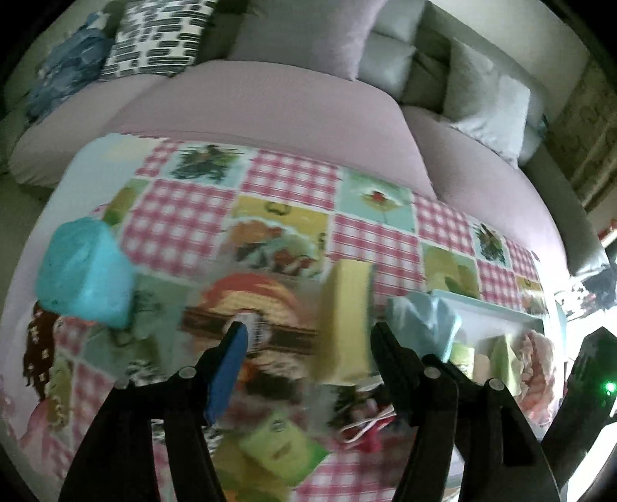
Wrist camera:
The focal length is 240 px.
What width must the gripper clear to close on the squashy sponge at x=347, y=324 in m? No need to be exact. Return JSON.
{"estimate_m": 0.04}
The squashy sponge at x=347, y=324 — depth in m? No need to be exact. Return JSON.
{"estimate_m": 0.15}
